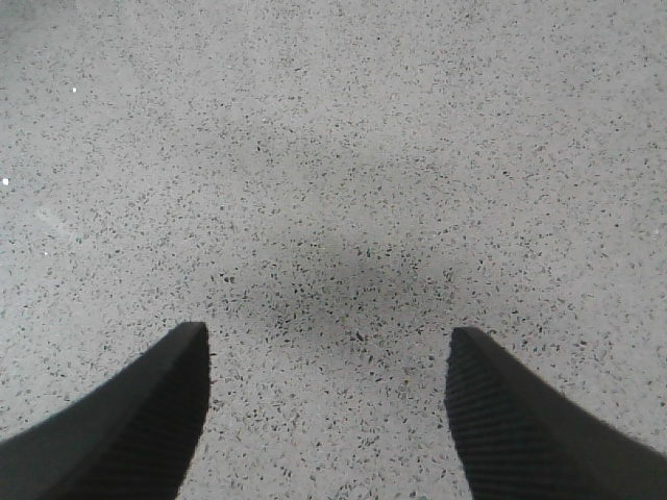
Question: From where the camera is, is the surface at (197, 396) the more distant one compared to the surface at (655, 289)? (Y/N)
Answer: N

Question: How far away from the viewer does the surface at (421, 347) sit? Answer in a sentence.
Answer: Its depth is about 11.1 inches.

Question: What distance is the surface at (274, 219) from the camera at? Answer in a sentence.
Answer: The surface at (274, 219) sits about 12.6 inches away.

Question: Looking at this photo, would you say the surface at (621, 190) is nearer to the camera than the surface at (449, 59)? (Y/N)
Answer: Y

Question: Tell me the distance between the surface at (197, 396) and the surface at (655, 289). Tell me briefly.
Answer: Around 10.7 inches, point to point.

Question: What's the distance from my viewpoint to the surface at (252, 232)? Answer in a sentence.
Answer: I'd say 12.5 inches.

